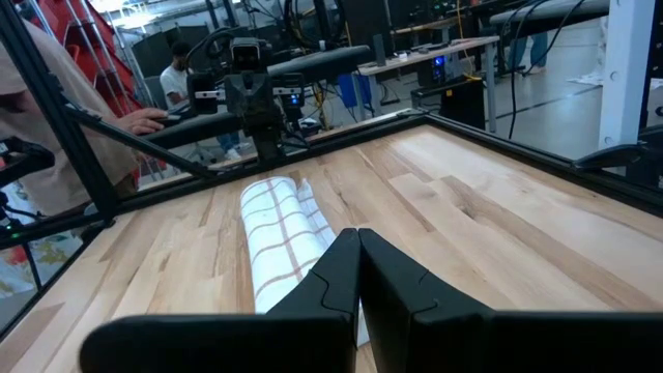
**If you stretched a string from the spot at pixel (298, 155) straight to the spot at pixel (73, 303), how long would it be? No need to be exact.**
~475 mm

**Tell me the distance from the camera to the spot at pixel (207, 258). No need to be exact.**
Looks like 469 mm.

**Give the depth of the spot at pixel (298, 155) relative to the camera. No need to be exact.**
762 mm.

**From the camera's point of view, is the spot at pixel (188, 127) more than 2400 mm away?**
no

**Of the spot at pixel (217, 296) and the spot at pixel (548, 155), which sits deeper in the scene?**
The spot at pixel (548, 155), by depth.

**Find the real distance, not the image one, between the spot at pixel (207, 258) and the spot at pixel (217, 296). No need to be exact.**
Just about 98 mm.

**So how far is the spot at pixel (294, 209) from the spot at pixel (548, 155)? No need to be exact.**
It comes to 368 mm.

